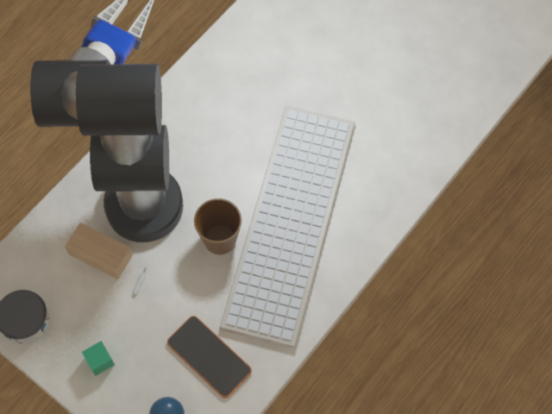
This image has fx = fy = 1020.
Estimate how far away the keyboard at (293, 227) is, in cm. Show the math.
Real size ≈ 13.0 cm
Opposite edges: (252, 216), (324, 235)
Apparent size = √((324 - 252)² + (235 - 216)²) = 74 px
Distance from the camera = focal length × real size / apparent size = 1020 × 13.0 / 74 = 179.2 cm
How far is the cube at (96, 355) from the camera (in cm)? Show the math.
Real size ≈ 4.3 cm
Opposite edges: (91, 347), (105, 370)
Apparent size = √((105 - 91)² + (370 - 347)²) = 27 px
Distance from the camera = focal length × real size / apparent size = 1020 × 4.3 / 27 = 162.4 cm
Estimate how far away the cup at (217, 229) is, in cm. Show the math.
Real size ≈ 9.5 cm
Opposite edges: (217, 198), (217, 254)
Apparent size = 254 - 198 = 56 px
Distance from the camera = focal length × real size / apparent size = 1020 × 9.5 / 56 = 173.0 cm
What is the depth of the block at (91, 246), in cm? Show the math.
Real size ≈ 10.6 cm
Opposite edges: (70, 236), (127, 264)
Apparent size = √((127 - 70)² + (264 - 236)²) = 64 px
Distance from the camera = focal length × real size / apparent size = 1020 × 10.6 / 64 = 168.9 cm
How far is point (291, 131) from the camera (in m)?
1.835
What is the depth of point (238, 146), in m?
1.842
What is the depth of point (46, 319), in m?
1.685
